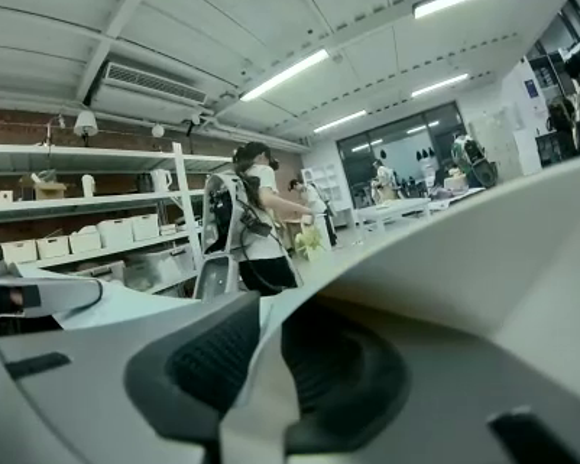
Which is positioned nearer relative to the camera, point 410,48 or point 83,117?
point 83,117

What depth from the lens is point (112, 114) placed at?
5.895ft

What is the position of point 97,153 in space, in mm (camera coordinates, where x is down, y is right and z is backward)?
(-585, -1632, -1364)

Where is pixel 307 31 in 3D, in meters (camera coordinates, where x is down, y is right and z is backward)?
(-2.193, 0.243, -1.777)

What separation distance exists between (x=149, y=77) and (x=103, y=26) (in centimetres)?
69.7

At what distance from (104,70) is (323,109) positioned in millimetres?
3878

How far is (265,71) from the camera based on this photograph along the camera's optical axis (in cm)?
239.7

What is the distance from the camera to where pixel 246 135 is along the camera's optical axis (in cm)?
363.7

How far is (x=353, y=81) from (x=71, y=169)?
14.106ft

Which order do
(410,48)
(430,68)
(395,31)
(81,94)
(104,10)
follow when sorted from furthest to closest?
1. (430,68)
2. (410,48)
3. (395,31)
4. (81,94)
5. (104,10)

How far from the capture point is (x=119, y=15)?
31.24 inches

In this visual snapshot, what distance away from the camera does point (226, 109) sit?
2.800 metres

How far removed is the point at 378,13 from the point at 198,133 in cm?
298.7

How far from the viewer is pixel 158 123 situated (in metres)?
2.400

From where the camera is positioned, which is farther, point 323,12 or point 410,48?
point 410,48

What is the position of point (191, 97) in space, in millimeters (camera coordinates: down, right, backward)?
(-1587, -1188, -2130)

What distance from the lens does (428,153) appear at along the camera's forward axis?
439.8cm

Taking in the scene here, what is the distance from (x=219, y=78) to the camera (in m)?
2.242

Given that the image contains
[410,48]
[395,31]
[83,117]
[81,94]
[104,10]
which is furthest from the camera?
[410,48]

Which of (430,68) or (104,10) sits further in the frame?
(430,68)

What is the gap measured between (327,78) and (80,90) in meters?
3.456

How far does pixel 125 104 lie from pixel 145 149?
2.164ft

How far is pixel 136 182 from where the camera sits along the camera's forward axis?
180.4cm
